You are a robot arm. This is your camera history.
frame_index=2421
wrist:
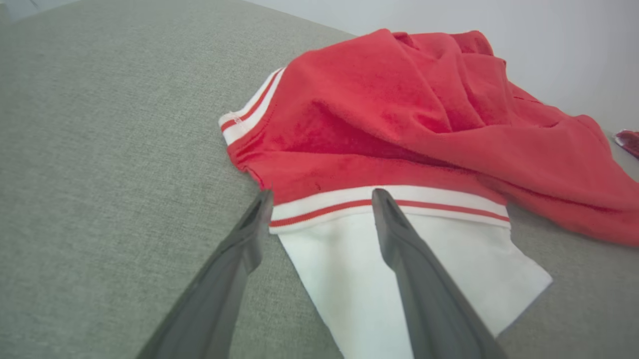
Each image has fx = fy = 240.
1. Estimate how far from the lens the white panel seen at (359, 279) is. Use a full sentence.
The white panel seen at (359, 279) appears at a camera distance of 13.3 centimetres.
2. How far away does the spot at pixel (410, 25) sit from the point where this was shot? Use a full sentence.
Measured from the camera, the spot at pixel (410, 25) is 51.8 centimetres away.
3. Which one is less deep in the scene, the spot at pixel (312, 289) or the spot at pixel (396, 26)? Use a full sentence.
Looking at the spot at pixel (312, 289) and the spot at pixel (396, 26), the camera sits closer to the spot at pixel (312, 289).
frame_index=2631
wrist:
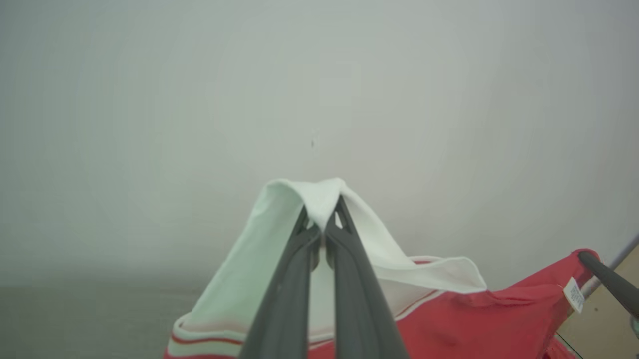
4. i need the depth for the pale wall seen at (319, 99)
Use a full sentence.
The camera sees the pale wall seen at (319, 99) at a depth of 40.3 centimetres.
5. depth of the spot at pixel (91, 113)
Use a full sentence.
The camera is separated from the spot at pixel (91, 113) by 32.3 centimetres.
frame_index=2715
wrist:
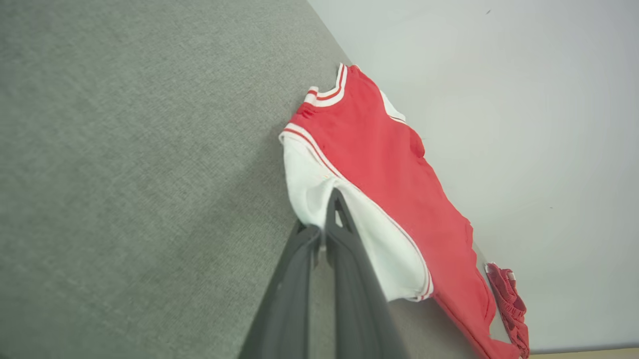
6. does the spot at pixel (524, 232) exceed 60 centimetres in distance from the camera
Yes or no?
yes
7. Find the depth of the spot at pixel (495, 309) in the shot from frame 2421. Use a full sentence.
The estimated depth of the spot at pixel (495, 309) in the shot from frame 2421 from the camera is 13.9 centimetres.
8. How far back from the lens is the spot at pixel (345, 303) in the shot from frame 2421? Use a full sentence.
The estimated depth of the spot at pixel (345, 303) in the shot from frame 2421 from the camera is 12.8 centimetres.
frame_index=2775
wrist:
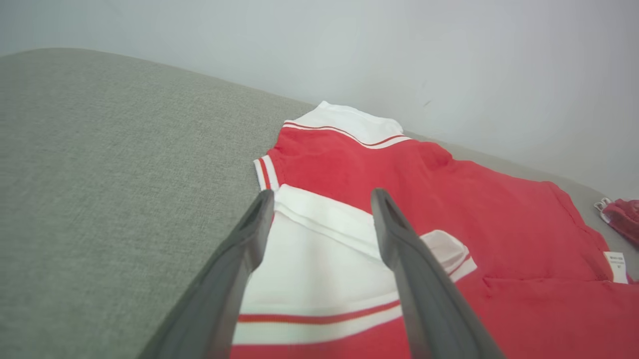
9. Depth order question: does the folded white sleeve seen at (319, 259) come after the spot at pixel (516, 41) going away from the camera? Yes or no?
no
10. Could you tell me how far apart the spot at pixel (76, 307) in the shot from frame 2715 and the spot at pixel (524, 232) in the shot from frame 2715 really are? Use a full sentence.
The real-world distance between the spot at pixel (76, 307) in the shot from frame 2715 and the spot at pixel (524, 232) in the shot from frame 2715 is approximately 100.8 centimetres.
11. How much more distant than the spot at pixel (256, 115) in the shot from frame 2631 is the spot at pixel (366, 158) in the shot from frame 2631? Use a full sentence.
With the spot at pixel (256, 115) in the shot from frame 2631 set to zero depth, the spot at pixel (366, 158) in the shot from frame 2631 sits at 8.7 centimetres.
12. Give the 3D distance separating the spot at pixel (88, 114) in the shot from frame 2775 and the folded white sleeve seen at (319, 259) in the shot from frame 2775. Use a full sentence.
The estimated distance from the folded white sleeve seen at (319, 259) in the shot from frame 2775 to the spot at pixel (88, 114) in the shot from frame 2775 is 22.8 centimetres.
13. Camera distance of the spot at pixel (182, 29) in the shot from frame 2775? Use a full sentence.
Relative to the camera, the spot at pixel (182, 29) in the shot from frame 2775 sits at a depth of 38.6 centimetres.
